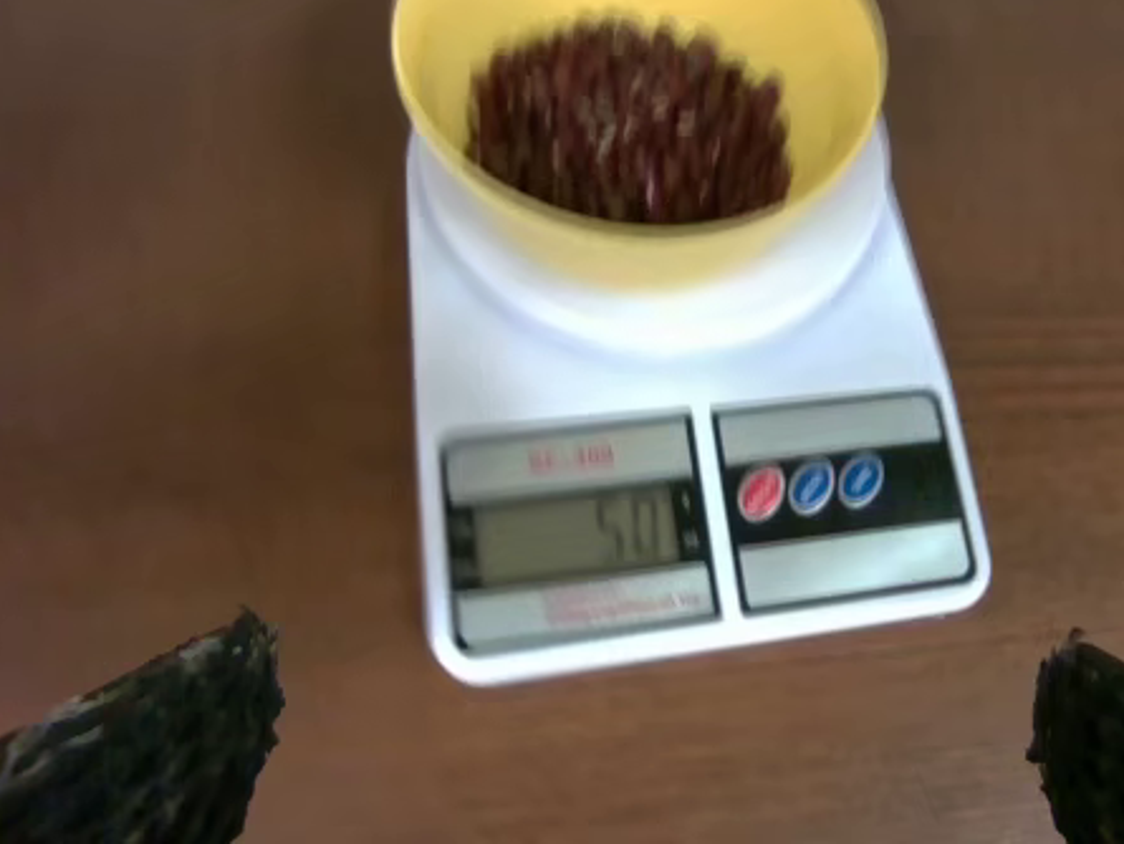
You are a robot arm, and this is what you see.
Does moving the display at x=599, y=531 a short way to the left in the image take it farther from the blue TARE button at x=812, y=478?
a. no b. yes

b. yes

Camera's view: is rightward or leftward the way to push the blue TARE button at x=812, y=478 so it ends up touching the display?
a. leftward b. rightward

a. leftward

